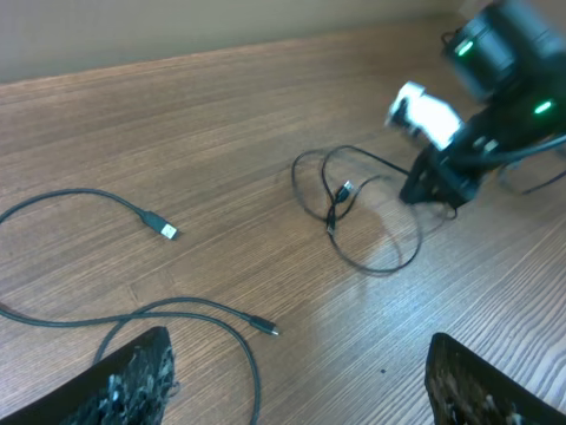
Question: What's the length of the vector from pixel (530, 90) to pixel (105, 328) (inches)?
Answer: ~16.6 inches

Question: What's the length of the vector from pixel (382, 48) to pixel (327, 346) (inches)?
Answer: ~23.0 inches

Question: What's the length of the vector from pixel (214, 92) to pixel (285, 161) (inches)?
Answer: ~5.6 inches

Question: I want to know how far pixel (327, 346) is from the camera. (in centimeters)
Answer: ~39.1 centimeters

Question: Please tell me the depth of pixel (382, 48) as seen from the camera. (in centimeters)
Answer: ~72.7 centimeters

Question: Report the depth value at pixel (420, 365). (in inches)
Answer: ~16.1 inches

